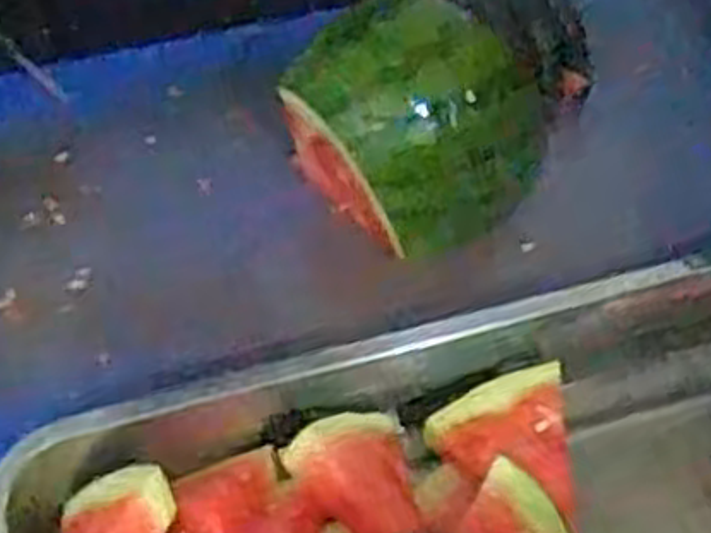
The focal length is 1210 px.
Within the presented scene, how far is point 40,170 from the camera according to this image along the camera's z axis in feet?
2.299

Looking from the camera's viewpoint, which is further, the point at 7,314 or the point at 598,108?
the point at 598,108

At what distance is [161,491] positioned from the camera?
52.7 centimetres

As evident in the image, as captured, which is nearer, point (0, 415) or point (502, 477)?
point (502, 477)

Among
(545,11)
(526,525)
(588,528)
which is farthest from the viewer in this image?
(545,11)

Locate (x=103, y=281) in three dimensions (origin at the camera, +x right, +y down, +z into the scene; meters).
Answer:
(-0.135, 0.008, 0.658)

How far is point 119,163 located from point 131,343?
0.119 m

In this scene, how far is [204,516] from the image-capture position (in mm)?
529

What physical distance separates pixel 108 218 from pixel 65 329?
0.245 feet

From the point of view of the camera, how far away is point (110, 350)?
633mm

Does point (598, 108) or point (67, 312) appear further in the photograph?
point (598, 108)

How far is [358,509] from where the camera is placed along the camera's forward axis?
54.4 cm

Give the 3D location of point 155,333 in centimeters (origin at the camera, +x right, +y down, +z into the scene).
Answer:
(-10.6, 3.5, 64.9)

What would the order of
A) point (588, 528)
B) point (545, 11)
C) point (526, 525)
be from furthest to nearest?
point (545, 11) → point (588, 528) → point (526, 525)

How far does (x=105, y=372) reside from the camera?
24.42 inches

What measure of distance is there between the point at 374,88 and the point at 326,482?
7.74 inches

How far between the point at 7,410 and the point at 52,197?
0.133 meters

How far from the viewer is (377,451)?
55.8cm

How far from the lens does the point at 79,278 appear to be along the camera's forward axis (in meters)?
0.657

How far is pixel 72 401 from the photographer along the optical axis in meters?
0.610

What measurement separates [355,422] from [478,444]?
58mm

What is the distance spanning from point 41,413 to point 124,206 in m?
0.133

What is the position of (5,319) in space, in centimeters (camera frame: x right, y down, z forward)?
(-18.2, 2.8, 64.2)
